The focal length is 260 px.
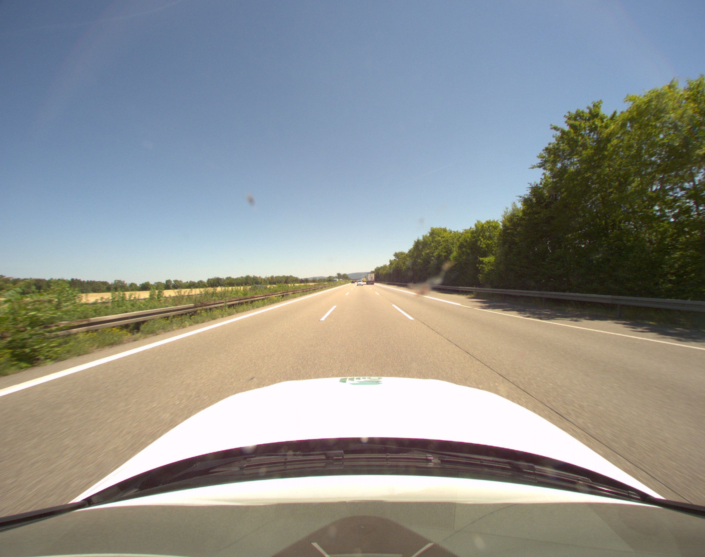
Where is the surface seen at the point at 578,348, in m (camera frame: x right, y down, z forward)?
(4.66, 1.49, 5.55)

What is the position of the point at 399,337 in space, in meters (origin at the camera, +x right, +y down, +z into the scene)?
(1.12, 1.56, 6.90)

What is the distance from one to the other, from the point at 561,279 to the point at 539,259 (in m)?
2.22

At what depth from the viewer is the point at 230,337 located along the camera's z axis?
7.24 metres

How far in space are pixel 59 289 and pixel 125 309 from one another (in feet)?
4.92

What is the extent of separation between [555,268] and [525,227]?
3729 mm

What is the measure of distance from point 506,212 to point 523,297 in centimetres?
680

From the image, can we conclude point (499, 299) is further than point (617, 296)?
Yes

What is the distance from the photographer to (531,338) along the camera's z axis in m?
6.52

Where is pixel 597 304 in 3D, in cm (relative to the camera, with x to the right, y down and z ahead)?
(1130, 127, 1239)

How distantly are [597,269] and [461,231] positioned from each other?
2602cm

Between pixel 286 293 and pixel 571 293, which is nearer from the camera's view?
pixel 571 293

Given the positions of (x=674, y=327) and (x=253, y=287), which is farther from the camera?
(x=253, y=287)

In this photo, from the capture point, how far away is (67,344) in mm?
6243

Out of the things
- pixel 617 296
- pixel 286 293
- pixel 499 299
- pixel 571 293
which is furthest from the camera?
pixel 286 293

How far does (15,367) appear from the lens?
472cm

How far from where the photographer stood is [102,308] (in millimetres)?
7855

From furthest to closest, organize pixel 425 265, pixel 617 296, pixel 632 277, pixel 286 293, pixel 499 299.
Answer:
pixel 425 265 > pixel 286 293 > pixel 499 299 > pixel 617 296 > pixel 632 277

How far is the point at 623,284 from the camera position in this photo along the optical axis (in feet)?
37.2

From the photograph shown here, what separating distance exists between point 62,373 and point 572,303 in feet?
59.5

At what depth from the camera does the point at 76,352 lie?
5757mm

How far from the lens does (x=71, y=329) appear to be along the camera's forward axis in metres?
6.07

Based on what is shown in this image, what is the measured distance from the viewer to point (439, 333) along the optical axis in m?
7.39
